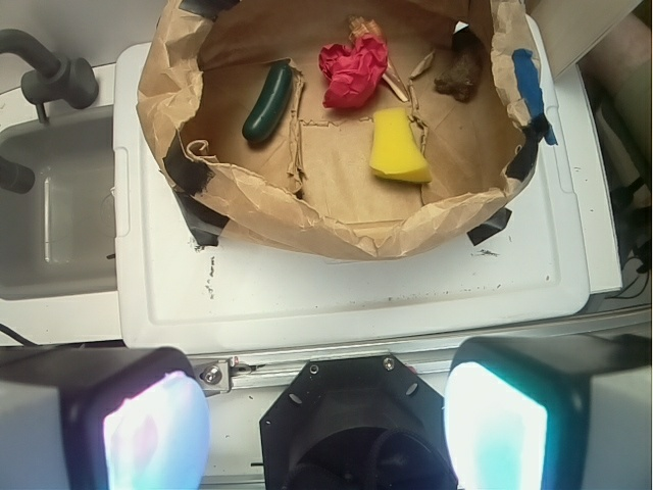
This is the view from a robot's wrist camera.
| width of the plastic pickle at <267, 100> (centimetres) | 2.4 |
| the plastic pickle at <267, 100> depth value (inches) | 10.9 |
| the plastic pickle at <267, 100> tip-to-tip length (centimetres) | 7.4 |
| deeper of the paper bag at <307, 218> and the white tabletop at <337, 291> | white tabletop |
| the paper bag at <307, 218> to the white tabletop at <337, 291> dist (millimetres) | 134 |
